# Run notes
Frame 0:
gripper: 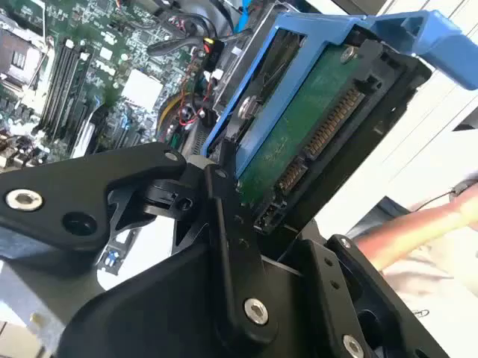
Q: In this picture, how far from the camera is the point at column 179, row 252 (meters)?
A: 0.079 m.
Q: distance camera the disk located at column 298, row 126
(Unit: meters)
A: 0.118 m.
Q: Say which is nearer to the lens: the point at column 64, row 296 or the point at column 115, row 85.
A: The point at column 64, row 296.
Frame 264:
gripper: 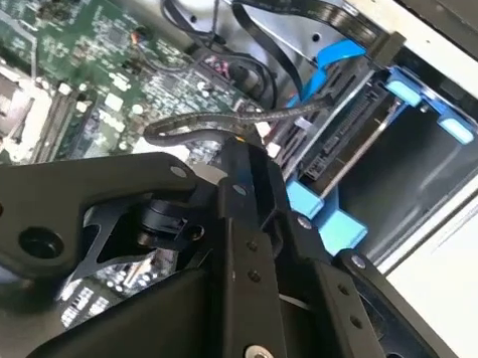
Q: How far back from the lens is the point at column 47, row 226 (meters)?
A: 0.078 m.
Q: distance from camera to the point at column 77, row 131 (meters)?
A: 0.376 m.
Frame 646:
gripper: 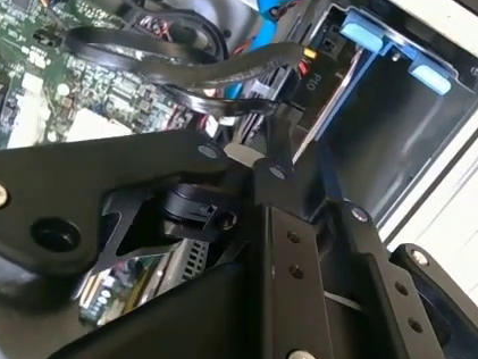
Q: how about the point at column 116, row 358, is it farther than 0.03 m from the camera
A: Yes.
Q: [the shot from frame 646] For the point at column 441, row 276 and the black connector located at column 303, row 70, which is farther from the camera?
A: The black connector located at column 303, row 70.
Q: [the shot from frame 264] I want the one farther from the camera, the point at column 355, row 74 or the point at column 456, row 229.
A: The point at column 456, row 229.
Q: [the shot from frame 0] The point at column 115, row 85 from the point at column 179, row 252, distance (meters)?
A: 0.395 m.
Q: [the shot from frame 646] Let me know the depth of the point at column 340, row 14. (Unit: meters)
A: 0.166 m.
